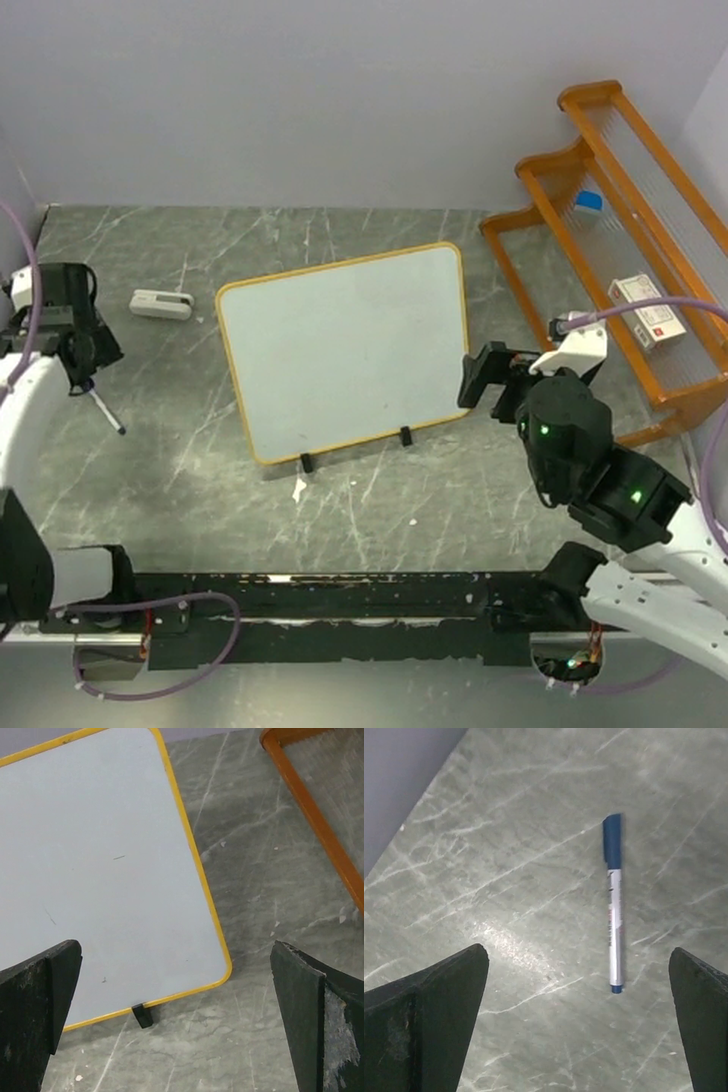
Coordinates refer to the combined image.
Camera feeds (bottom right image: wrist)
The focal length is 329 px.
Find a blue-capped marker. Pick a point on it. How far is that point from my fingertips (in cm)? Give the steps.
Where the fingertips would meet: pixel (576, 950), depth ≈ 14.9 cm
Blue-capped marker: pixel (613, 902), depth ≈ 26.5 cm
Forward = object depth − fingertip depth = 26.5 − 14.9 = 11.6 cm
Right of the fingertips ≈ 2.5 cm
Down from the fingertips ≈ -2.5 cm
Distance = √(forward² + right² + down²) = √(11.6² + 2.5² + (-2.5)²) = 12.1 cm
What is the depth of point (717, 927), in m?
0.260
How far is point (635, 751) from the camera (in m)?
0.250
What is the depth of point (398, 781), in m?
0.265
